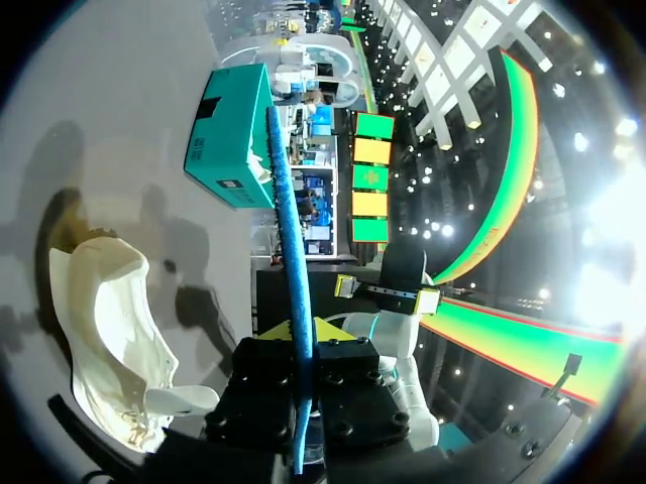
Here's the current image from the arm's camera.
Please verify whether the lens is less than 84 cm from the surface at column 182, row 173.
yes
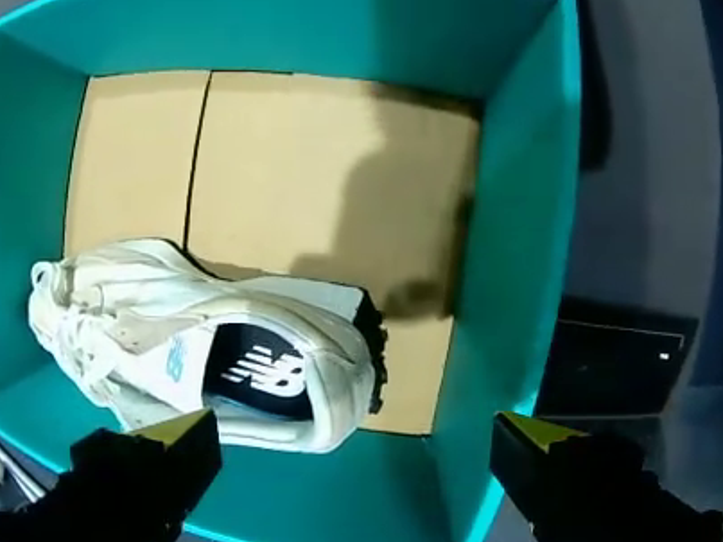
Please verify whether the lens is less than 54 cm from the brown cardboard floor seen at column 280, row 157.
yes
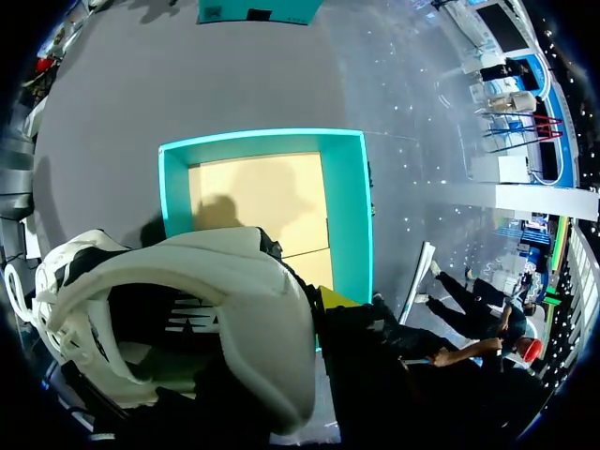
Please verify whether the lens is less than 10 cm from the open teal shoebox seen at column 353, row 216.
no
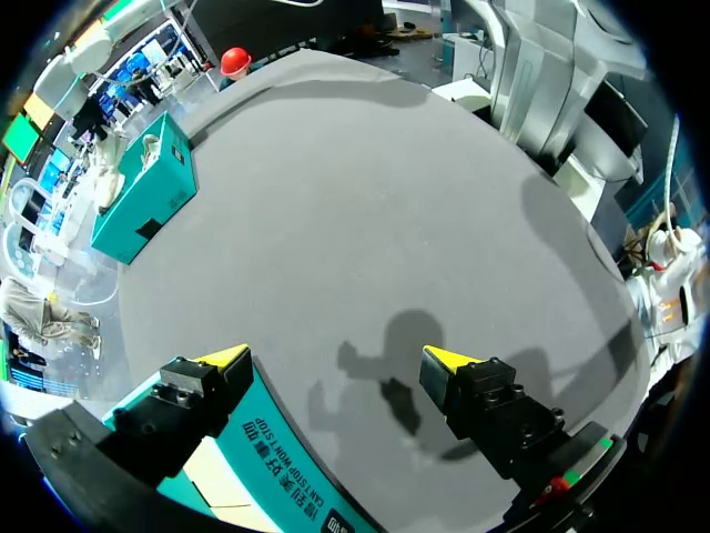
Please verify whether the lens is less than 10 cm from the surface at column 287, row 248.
no
